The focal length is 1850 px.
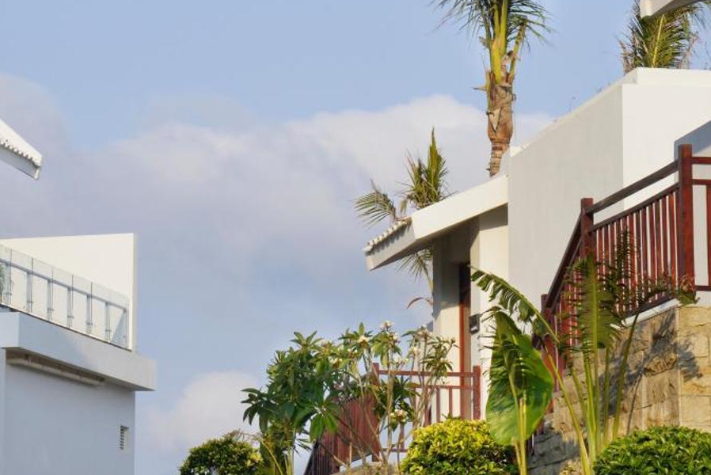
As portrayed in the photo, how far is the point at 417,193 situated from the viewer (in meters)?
32.1

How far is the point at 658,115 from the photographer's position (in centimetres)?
2104

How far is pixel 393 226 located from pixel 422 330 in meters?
4.68

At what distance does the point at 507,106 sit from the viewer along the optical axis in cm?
2703

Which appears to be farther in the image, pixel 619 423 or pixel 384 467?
pixel 384 467

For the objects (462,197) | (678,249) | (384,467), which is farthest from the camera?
(462,197)

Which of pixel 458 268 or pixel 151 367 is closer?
pixel 458 268

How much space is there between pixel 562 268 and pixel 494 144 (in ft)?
30.7

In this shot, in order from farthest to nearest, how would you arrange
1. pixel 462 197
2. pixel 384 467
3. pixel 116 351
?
pixel 116 351, pixel 462 197, pixel 384 467

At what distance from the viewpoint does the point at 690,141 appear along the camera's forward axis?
2019 cm

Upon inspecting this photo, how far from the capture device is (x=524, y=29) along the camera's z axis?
26315mm

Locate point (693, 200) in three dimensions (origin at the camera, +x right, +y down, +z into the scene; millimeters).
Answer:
(3166, -348, 17450)

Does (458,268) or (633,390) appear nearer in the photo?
(633,390)

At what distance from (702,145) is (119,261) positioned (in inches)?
620

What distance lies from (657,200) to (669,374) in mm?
1761

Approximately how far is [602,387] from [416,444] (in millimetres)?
3809

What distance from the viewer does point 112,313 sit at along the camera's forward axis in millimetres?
32403

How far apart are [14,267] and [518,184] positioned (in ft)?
29.0

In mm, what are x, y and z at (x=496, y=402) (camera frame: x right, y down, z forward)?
(1256, 1468, 16579)

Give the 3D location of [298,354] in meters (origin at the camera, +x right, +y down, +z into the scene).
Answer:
(-0.69, 1.41, 22.34)

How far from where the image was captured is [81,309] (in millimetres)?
31319

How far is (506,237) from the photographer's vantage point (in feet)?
84.6

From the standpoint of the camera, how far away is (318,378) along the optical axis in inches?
868
